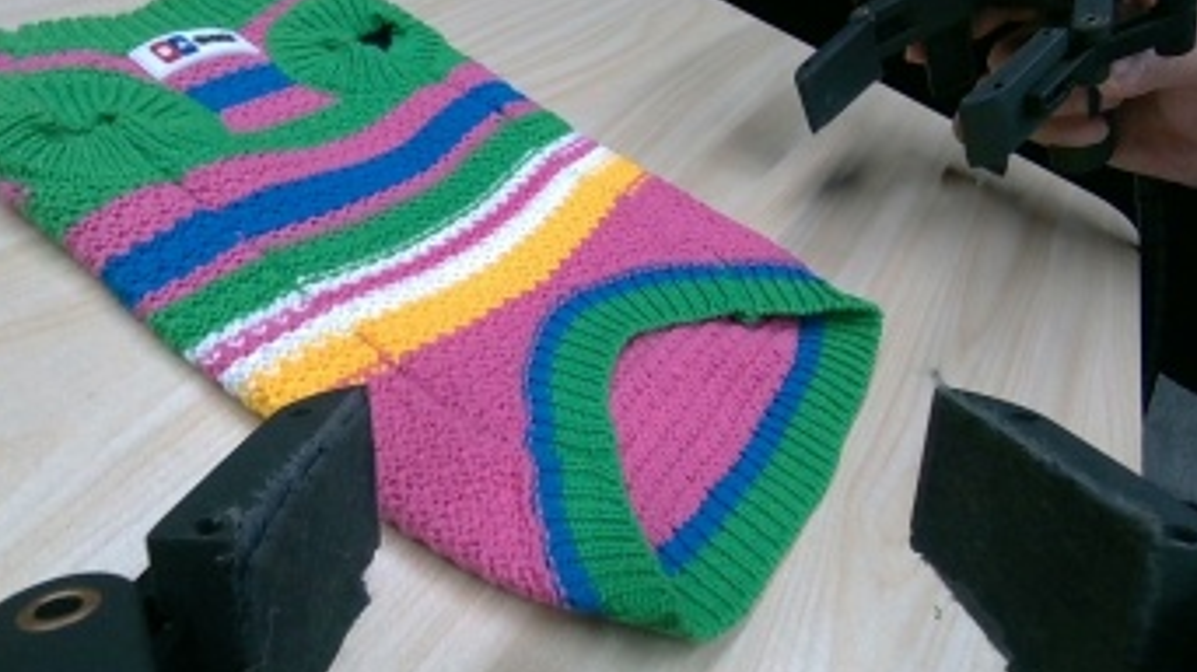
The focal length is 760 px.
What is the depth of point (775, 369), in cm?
22.4
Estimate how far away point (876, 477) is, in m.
0.21
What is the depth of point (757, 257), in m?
0.25
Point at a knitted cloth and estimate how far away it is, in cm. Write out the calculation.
Pixel: (355, 225)
Opposite edges: (19, 28), (803, 523)
Size in pixels = √((803 - 19)² + (523 - 28)²) = 927 px
Physical size ≈ 26.7 cm
Depth = focal length × physical size / size in pixels = 760 × 26.7 / 927 = 21.9 cm
